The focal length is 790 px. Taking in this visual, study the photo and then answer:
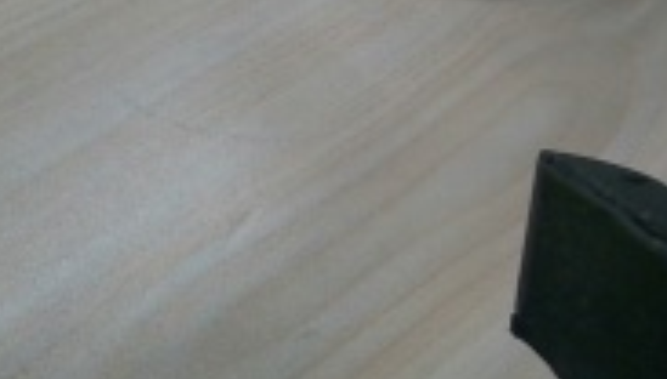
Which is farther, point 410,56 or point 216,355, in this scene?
point 410,56

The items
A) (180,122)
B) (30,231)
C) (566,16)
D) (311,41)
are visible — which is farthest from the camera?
(566,16)

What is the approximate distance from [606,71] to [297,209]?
8.4cm

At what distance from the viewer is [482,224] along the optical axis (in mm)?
158

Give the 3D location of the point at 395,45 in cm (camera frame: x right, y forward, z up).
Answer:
(1.2, 17.4, 3.1)

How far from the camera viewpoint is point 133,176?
0.452 ft

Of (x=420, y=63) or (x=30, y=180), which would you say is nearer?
(x=30, y=180)

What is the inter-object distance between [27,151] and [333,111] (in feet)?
0.20

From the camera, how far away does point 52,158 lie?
0.13 m

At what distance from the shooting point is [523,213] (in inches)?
6.39

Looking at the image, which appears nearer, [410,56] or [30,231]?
[30,231]

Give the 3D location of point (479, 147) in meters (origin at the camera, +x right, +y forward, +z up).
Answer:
(0.028, 0.167, 0.009)

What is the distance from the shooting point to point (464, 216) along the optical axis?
15.7 centimetres

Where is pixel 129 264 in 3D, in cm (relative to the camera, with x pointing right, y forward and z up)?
(-3.4, 12.9, -1.3)

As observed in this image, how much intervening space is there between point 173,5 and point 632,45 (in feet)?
0.35

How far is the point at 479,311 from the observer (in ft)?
0.49

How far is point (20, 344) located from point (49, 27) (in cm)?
6.5

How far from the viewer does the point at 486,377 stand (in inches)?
5.56

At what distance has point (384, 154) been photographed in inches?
6.24

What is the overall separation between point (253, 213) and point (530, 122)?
66 millimetres

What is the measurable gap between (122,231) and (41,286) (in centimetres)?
1.7

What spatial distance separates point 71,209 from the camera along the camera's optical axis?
130 millimetres

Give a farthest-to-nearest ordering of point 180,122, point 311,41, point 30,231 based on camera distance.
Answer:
point 311,41 > point 180,122 > point 30,231
